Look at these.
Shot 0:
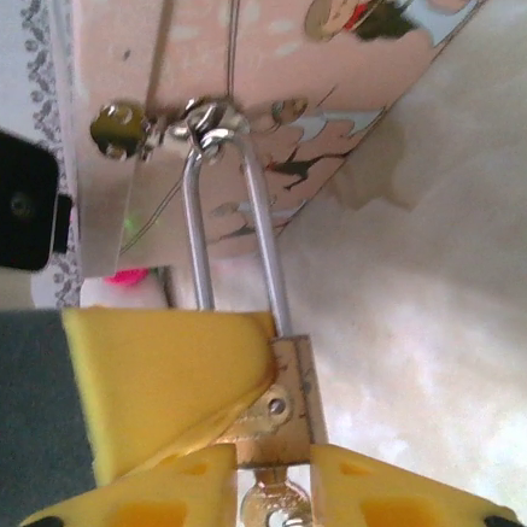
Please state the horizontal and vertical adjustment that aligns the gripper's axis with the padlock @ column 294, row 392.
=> 0.4 centimetres right, 1.2 centimetres up
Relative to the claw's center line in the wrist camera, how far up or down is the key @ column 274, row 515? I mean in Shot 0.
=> 1.0 centimetres down
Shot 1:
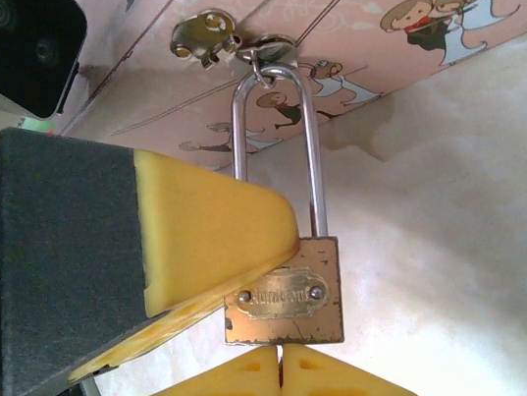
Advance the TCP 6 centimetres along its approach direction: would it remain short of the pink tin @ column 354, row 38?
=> nope
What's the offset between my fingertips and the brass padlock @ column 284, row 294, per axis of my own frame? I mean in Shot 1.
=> 0.1 centimetres right, 1.6 centimetres up, 0.7 centimetres forward
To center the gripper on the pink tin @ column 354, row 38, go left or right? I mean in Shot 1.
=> right
